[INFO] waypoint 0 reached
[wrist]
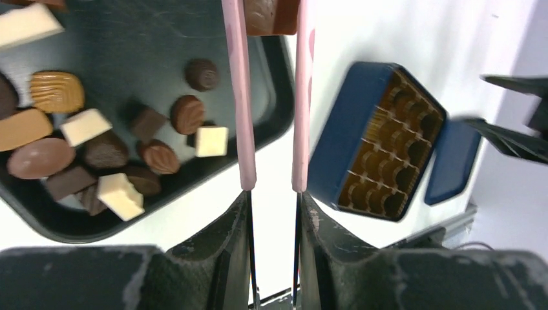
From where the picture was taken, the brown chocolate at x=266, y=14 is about 11.9 centimeters away.
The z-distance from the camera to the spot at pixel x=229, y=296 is 6.6 centimeters.
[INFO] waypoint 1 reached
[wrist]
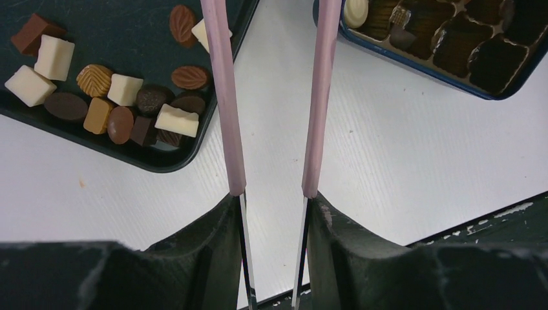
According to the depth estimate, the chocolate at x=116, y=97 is 24.5 centimeters from the camera.
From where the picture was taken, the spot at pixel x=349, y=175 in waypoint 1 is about 30.3 centimeters away.
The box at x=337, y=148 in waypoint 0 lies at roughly 33.2 centimeters from the camera.
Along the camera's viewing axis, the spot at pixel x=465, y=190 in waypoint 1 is 31.6 centimeters out.
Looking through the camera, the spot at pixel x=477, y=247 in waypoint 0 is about 83.1 centimeters away.
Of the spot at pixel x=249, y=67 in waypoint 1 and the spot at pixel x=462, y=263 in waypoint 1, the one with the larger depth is the spot at pixel x=249, y=67 in waypoint 1.
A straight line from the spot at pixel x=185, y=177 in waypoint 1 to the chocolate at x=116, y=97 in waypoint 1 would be 9.8 centimeters long.
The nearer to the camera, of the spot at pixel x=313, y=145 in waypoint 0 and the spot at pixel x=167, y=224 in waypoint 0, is the spot at pixel x=167, y=224 in waypoint 0.
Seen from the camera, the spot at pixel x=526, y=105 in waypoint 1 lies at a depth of 30.2 centimeters.
